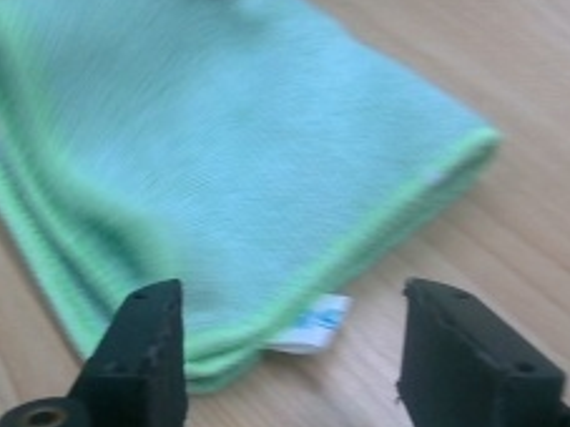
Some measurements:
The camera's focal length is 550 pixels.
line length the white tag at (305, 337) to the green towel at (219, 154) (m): 0.07
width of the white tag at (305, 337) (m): 0.01
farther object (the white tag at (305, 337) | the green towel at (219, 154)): green towel
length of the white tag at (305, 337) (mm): 23
